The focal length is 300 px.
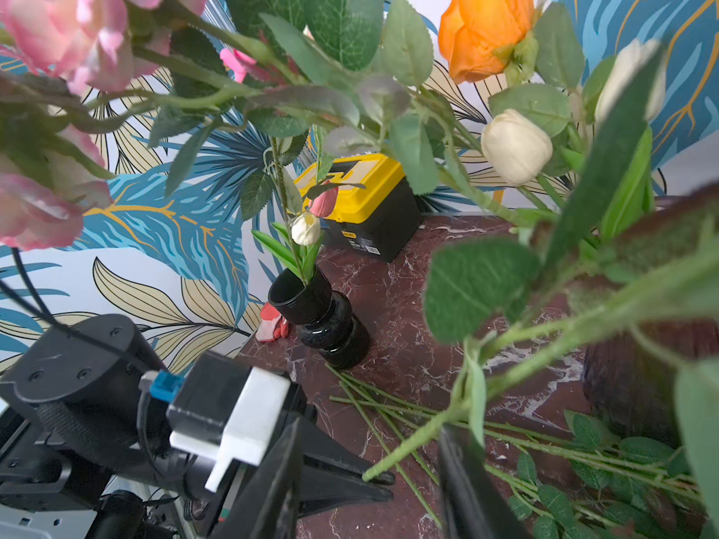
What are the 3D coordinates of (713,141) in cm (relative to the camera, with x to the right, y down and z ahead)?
(46.4, -15.6, 38.1)

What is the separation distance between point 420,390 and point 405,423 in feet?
0.160

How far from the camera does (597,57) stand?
0.394 m

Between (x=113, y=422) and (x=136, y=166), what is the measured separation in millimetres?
638

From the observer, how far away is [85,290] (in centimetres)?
62.1

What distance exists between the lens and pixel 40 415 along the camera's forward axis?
16.8 centimetres

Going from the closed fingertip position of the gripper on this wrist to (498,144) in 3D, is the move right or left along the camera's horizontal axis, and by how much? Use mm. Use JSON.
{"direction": "right", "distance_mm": 87}

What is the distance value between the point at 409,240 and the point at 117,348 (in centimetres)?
59.6

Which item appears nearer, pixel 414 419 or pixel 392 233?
pixel 414 419

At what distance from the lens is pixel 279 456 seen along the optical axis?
8.0cm

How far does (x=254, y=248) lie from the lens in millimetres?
848

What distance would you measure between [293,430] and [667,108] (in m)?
0.573

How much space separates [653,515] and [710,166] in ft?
1.403

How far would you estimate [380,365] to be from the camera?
519mm

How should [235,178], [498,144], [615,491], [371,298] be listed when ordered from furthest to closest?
[235,178], [371,298], [615,491], [498,144]

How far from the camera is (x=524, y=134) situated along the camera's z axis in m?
0.186

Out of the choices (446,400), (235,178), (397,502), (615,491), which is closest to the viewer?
(615,491)

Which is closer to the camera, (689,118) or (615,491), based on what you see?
(615,491)

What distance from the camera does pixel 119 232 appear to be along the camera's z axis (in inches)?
25.38

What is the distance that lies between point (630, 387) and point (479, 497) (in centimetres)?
32.0

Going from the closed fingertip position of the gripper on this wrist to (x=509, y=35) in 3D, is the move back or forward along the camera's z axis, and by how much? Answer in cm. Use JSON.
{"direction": "forward", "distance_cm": 10.1}

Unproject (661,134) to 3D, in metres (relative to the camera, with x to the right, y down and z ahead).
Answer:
(0.420, -0.175, 0.407)

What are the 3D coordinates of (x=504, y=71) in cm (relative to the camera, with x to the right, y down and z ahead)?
(10.5, -13.4, 21.5)

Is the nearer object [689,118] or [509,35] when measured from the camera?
[509,35]

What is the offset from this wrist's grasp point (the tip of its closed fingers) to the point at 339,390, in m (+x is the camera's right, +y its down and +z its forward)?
(-0.038, 0.146, 0.431)

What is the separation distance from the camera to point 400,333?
541 mm

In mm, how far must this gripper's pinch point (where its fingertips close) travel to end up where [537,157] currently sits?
185
